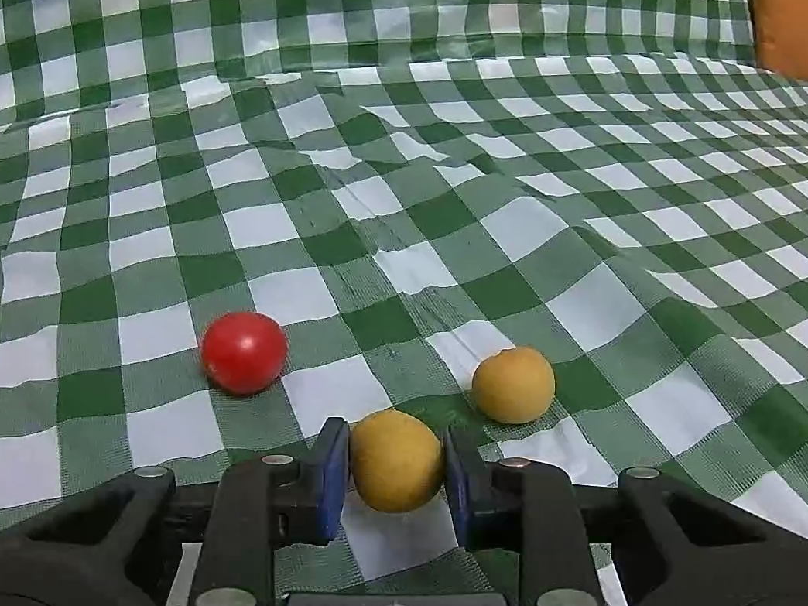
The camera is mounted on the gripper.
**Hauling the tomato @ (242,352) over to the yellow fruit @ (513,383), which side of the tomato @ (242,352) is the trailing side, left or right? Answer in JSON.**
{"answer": "left"}

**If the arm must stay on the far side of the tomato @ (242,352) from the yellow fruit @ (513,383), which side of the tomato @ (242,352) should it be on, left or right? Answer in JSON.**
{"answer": "left"}

